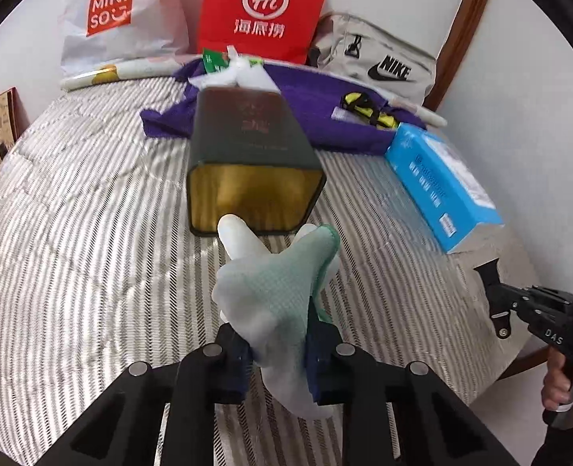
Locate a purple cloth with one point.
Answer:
(321,116)

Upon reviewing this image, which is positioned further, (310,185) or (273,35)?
(273,35)

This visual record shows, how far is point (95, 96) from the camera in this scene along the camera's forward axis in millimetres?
250

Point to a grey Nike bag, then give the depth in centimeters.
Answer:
[380,64], 41.7 centimeters

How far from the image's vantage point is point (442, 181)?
0.695 feet

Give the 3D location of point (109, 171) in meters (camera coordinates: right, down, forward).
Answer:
(-0.159, -0.057, 0.174)

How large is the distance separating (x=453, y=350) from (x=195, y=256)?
22.0 centimetres

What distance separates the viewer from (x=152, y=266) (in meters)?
0.138

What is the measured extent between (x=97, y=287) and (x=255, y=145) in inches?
5.18

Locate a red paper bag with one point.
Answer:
(261, 12)

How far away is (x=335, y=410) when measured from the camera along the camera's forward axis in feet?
0.371

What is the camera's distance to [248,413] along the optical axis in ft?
0.336

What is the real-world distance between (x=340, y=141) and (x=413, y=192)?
0.338ft

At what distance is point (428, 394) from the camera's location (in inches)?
2.01

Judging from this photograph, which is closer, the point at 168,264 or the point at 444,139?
the point at 168,264

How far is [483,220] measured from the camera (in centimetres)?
17.8

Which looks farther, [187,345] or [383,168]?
[383,168]

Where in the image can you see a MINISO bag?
[118,15]

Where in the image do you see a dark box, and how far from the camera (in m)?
[253, 155], 0.125 m

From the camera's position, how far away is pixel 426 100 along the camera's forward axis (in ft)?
2.133

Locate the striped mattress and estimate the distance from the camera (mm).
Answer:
(82, 243), 129 mm

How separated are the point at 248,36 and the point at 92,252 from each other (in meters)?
0.456

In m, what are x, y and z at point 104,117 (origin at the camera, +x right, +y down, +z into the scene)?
(-0.230, -0.150, 0.223)
